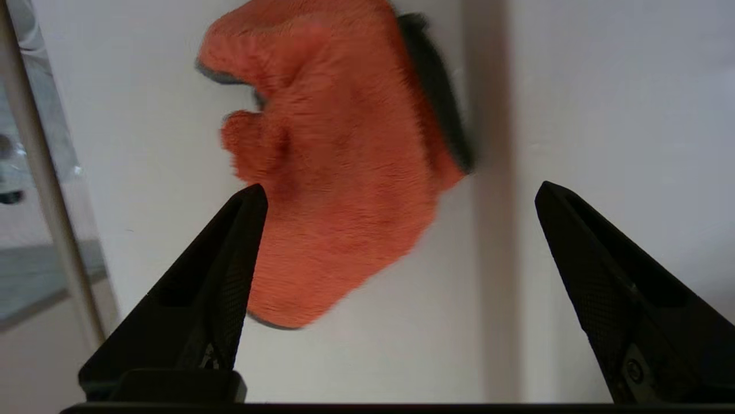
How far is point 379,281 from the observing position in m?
0.224

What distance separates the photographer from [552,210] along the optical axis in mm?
115

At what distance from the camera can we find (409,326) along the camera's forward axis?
0.752 feet

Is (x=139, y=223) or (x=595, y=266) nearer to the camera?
(x=595, y=266)

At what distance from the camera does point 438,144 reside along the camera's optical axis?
0.567 ft

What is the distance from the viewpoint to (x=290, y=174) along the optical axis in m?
0.142

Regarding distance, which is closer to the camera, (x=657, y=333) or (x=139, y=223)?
(x=657, y=333)

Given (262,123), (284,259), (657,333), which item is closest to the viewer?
(657,333)

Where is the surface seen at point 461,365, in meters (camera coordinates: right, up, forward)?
(0.057, -0.094, 0.230)

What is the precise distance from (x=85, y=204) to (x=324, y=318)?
0.526 feet

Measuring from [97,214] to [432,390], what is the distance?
0.233 m

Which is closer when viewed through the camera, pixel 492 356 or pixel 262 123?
pixel 262 123

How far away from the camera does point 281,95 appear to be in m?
0.123

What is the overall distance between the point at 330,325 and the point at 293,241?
0.273ft

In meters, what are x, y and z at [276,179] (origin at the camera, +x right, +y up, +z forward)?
(-0.035, 0.013, 0.143)

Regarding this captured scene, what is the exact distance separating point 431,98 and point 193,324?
134 mm

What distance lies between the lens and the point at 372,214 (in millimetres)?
167

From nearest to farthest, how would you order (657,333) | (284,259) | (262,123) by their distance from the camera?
(657,333), (262,123), (284,259)

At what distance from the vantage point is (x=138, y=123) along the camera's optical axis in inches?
8.21

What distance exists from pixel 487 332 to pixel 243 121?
0.180m

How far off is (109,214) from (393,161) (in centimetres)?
18.1

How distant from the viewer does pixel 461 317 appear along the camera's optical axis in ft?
0.736

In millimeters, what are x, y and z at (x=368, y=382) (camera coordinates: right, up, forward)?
(0, -108, 239)
